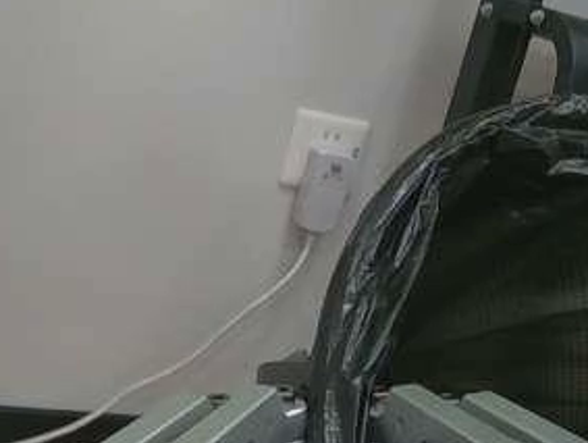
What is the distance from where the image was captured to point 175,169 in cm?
83.0

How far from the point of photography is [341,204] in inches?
33.71

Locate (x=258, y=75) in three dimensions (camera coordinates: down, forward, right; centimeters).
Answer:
(-14.8, 82.4, -3.6)

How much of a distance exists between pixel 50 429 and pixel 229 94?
406 millimetres

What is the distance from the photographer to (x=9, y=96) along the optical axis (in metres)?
0.758

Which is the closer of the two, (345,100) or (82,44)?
(82,44)

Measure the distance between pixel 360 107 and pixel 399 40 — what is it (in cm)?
8.1

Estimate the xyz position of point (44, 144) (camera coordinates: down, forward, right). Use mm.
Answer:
(-75, 783, -241)

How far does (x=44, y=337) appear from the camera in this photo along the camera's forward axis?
0.851 m

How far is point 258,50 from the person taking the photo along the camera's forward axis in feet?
2.673

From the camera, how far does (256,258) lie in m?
0.892

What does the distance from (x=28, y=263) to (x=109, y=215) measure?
93 millimetres

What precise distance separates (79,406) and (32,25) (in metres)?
0.408

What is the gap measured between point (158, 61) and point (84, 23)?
79 mm

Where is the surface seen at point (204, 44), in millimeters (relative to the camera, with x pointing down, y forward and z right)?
(-174, 796, -88)

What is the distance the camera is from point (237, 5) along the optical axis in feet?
2.601

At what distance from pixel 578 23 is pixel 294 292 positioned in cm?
42.4

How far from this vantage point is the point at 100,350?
87.5 centimetres

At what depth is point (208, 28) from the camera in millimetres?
792

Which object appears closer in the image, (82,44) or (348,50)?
(82,44)
